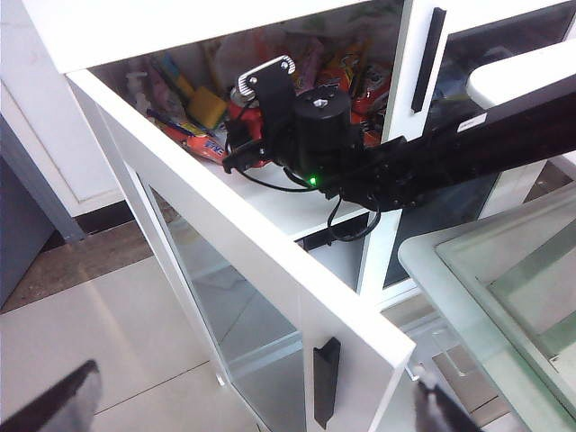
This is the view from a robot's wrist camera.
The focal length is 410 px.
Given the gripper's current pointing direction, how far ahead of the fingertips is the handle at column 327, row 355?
0.096 m
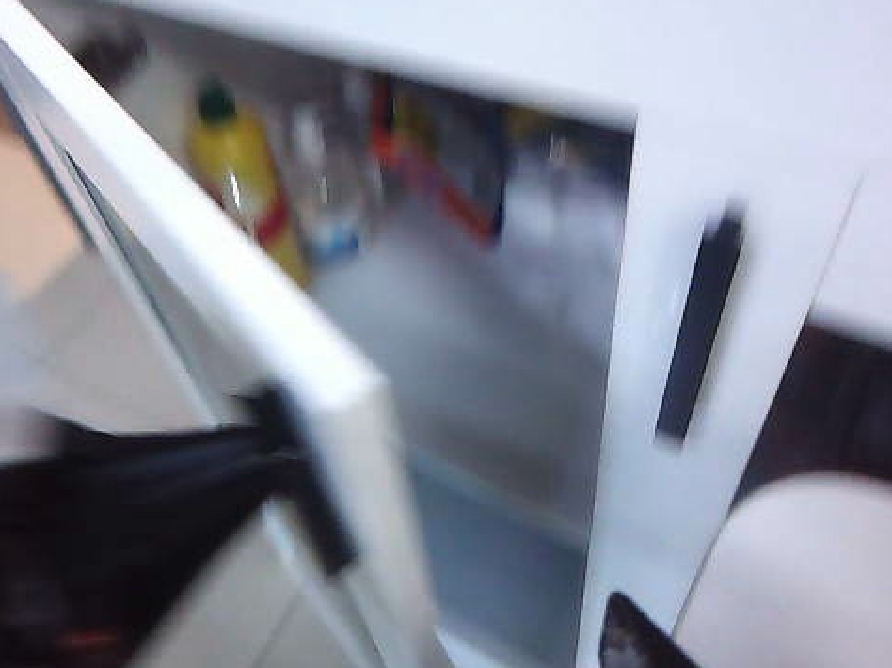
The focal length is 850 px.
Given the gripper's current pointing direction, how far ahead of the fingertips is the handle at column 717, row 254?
0.192 m
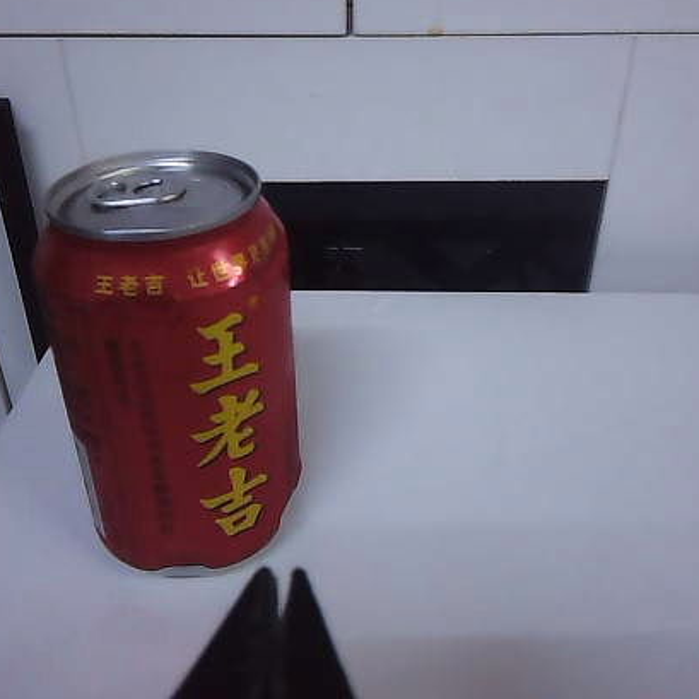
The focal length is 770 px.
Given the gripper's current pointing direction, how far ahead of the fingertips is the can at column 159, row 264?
0.091 m
